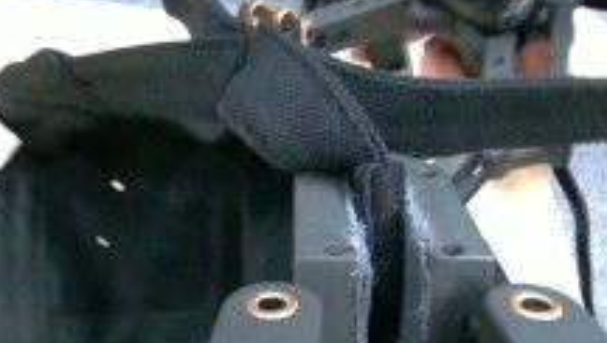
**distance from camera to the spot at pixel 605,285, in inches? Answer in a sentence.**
The range from the camera to the spot at pixel 605,285 is 45.6 inches.

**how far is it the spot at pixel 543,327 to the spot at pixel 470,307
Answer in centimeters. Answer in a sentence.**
The spot at pixel 543,327 and the spot at pixel 470,307 sit about 1.5 centimeters from each other.

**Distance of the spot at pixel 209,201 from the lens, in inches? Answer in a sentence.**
The distance between the lens and the spot at pixel 209,201 is 11.5 inches.

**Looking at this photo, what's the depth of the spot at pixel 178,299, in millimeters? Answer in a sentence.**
Relative to the camera, the spot at pixel 178,299 sits at a depth of 281 millimeters.

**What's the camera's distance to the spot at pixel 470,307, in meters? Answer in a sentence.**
Measured from the camera, the spot at pixel 470,307 is 0.083 meters away.

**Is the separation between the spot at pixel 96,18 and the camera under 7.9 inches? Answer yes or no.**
No.

